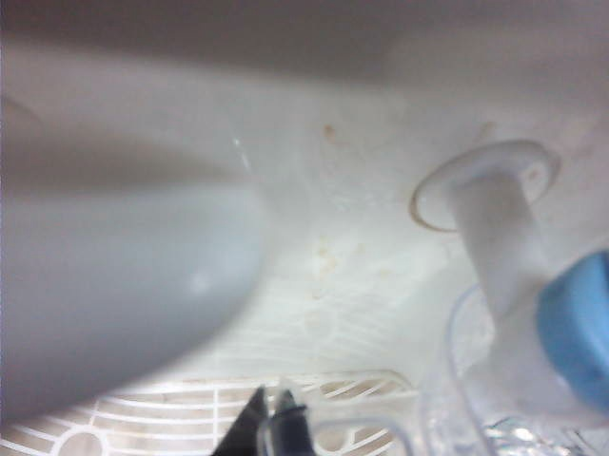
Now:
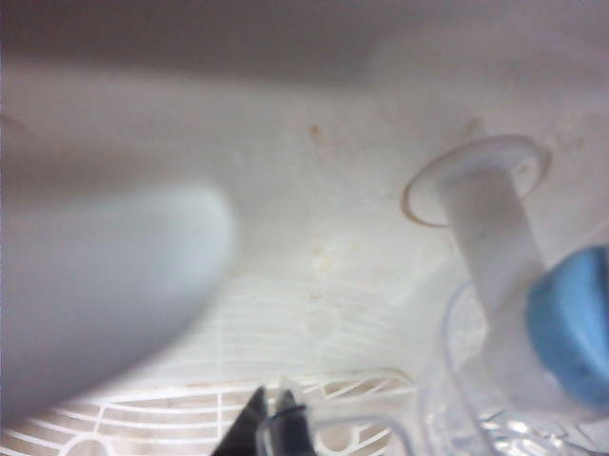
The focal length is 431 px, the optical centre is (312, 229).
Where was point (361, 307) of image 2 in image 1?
[362, 308]
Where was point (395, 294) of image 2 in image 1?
[397, 297]
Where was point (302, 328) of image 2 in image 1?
[302, 327]
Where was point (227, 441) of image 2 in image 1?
on the gripper
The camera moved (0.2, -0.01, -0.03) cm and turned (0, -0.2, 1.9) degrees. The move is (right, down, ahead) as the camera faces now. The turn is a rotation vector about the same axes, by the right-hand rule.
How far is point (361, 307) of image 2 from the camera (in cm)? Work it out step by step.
Same point in image 1: (362, 308)
Lens distortion: small
Without the rotation = (362, 308) rotated by (0, 0.2, -1.9) degrees = (366, 306)
Parallax in x = 366 - 361 = 5 px, too small to triangulate
Depth by eye ~ 16.4 cm
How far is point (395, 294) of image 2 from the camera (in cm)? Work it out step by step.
Same point in image 1: (397, 297)
Lens distortion: small
Without the rotation = (397, 297) rotated by (0, 0.2, -1.9) degrees = (401, 294)
Parallax in x = 401 - 395 = 6 px, too small to triangulate
Depth by eye ~ 15.8 cm
